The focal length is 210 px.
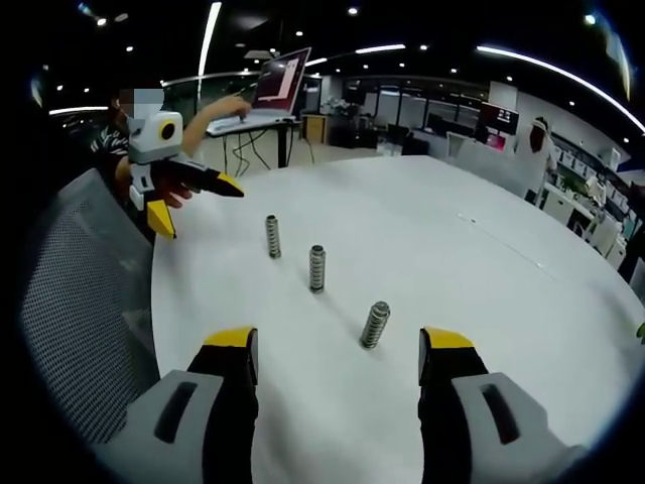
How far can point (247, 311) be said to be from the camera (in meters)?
0.20

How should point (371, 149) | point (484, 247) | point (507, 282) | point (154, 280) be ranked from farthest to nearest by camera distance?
point (371, 149) > point (484, 247) > point (507, 282) > point (154, 280)

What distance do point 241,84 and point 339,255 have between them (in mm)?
5837

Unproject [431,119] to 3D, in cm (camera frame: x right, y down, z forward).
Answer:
(222.2, -262.4, 377.2)

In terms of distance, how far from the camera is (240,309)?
0.20 m

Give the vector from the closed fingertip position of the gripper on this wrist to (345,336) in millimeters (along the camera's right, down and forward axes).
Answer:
(10, 30, 62)

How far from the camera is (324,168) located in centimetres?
63.8

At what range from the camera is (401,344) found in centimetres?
18.0

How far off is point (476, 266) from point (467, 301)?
91 millimetres

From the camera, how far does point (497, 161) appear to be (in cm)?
86.5

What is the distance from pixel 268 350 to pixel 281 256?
0.14 metres

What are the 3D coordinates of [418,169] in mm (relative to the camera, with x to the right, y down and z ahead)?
(342, -269, 749)

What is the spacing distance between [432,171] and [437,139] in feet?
12.37

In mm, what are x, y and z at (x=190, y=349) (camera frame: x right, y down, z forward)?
(-135, 106, 154)

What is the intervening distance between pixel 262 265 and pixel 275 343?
113 mm

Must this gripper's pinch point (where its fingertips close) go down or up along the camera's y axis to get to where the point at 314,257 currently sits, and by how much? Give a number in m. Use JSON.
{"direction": "up", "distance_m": 0.044}

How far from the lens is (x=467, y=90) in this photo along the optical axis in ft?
9.89

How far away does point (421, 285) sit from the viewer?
24.8 centimetres

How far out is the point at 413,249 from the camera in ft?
1.03

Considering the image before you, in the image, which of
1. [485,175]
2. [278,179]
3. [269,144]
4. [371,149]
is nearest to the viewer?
[278,179]

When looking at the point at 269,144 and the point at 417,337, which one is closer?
the point at 417,337

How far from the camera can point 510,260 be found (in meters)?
0.30

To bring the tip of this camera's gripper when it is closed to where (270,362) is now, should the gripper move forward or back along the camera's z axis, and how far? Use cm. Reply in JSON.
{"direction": "forward", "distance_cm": 3.4}

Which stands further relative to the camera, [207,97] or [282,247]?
[207,97]

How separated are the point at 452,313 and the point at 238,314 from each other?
0.24 metres

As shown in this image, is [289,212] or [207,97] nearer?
[289,212]

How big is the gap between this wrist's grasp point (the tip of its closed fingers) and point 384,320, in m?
0.05
